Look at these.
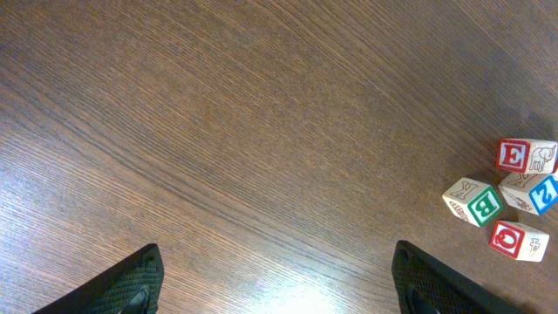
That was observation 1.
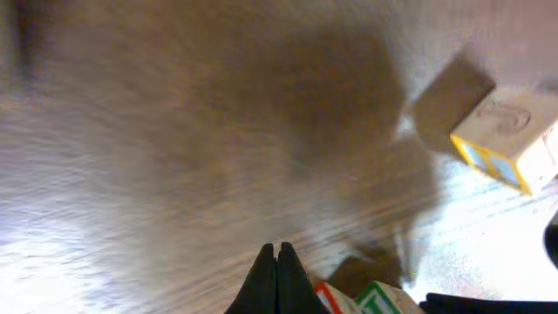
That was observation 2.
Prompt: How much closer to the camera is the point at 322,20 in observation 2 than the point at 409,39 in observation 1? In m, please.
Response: 0.155 m

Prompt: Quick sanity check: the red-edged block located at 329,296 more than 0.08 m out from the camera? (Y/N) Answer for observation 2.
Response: Y

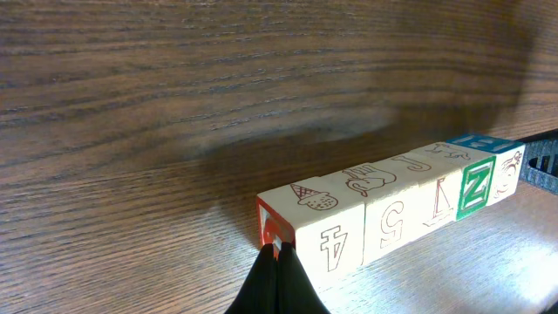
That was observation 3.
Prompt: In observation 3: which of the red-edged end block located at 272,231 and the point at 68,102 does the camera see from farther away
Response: the red-edged end block located at 272,231

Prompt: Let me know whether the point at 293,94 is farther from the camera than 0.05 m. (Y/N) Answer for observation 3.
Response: Y

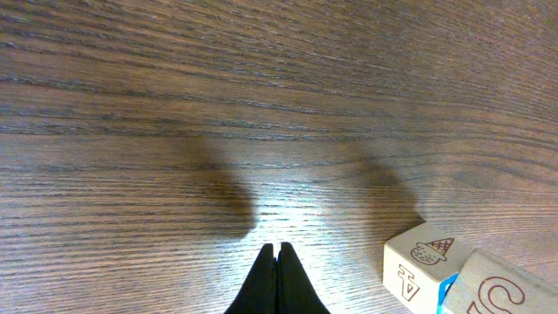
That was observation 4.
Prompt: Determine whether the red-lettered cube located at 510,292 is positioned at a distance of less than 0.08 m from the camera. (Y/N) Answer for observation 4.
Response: N

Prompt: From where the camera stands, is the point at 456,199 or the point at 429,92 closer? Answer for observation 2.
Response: the point at 429,92

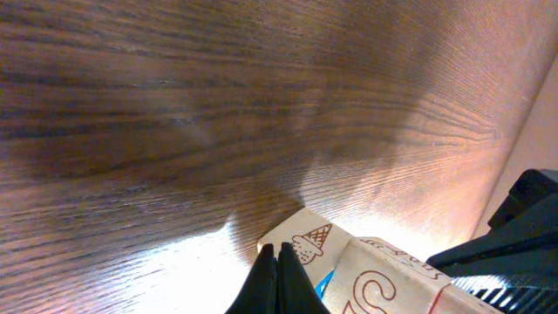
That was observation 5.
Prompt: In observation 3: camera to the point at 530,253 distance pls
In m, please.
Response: about 0.293 m

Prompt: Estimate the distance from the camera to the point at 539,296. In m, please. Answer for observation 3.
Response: about 0.347 m

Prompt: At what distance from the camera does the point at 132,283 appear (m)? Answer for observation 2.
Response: about 0.110 m

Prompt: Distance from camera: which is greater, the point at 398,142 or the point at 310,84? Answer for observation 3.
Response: the point at 398,142

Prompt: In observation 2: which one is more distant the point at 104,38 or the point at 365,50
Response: the point at 365,50

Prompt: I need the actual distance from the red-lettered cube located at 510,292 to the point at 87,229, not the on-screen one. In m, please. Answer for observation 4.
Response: about 0.143 m

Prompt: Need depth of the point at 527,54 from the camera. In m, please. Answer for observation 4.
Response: about 0.144 m

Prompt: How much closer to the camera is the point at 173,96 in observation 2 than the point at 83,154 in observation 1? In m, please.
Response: 0.128 m

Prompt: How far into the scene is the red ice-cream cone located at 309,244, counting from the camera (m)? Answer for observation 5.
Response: about 0.111 m

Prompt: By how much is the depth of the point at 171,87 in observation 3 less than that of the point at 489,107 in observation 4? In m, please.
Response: 0.055 m

